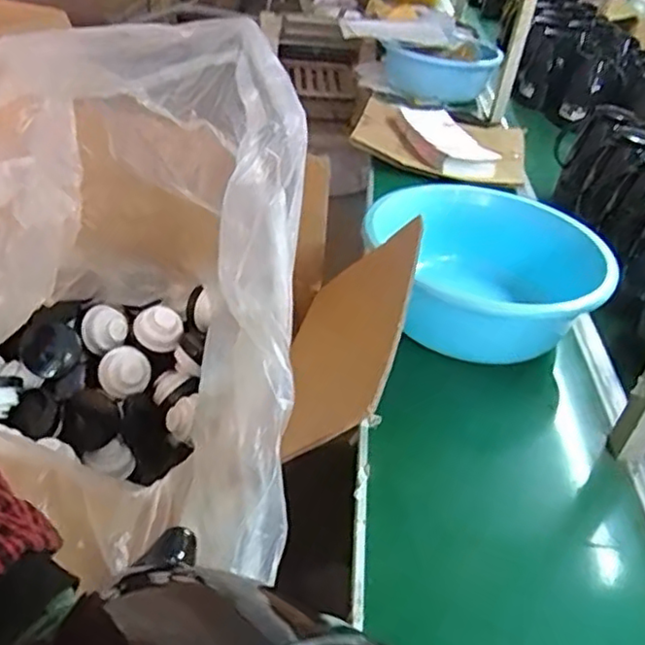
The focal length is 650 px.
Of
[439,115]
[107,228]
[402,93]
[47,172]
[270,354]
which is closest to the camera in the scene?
[270,354]

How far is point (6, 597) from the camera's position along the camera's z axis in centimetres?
36.5

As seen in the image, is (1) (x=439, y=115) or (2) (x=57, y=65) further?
(1) (x=439, y=115)

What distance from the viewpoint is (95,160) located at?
33.36 inches

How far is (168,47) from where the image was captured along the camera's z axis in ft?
2.135

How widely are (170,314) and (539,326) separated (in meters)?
0.523

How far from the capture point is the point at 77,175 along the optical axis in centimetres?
74.2

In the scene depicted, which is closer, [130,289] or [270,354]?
[270,354]

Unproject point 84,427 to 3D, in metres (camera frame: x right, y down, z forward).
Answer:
(-0.320, 0.142, 0.872)

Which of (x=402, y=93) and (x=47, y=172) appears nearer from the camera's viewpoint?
(x=47, y=172)

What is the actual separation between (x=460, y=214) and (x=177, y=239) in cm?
49.5

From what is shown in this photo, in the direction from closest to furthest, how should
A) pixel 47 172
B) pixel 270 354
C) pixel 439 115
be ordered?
pixel 270 354 → pixel 47 172 → pixel 439 115

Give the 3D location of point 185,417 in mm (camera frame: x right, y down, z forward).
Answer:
(-188, 130, 890)

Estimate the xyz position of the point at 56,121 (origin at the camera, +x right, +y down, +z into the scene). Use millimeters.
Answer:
(-289, -218, 706)

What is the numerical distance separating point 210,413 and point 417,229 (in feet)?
1.282

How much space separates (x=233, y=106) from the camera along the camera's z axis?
73.1 cm

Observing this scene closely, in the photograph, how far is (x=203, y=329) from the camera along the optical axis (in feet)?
3.263

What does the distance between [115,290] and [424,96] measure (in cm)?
133.1

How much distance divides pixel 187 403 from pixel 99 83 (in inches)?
16.70

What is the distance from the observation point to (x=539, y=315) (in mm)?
838

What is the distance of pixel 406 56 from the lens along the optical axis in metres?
1.879

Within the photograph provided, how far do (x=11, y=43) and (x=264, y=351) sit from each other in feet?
1.347

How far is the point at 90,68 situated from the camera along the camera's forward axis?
26.32 inches
